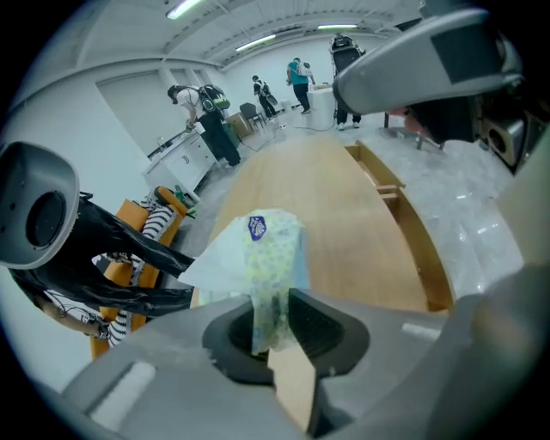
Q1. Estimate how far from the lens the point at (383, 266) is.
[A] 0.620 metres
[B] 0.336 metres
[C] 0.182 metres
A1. [C] 0.182 metres

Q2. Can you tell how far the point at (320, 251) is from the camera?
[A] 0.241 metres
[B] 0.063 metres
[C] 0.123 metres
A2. [A] 0.241 metres

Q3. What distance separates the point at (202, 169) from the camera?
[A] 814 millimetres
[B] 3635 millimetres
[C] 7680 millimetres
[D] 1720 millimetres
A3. [D] 1720 millimetres

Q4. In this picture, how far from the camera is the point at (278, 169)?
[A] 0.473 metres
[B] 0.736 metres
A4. [A] 0.473 metres

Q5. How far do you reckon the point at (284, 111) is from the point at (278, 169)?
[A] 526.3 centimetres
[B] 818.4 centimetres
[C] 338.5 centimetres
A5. [A] 526.3 centimetres

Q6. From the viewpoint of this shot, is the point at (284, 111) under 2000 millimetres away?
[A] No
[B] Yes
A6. [A] No

